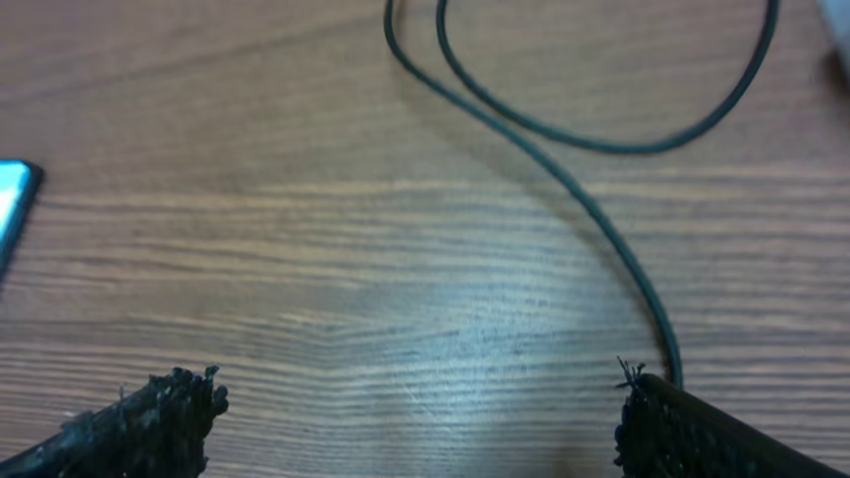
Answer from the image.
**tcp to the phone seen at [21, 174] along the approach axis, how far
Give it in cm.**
16.8

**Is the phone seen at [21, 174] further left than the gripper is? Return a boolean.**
true

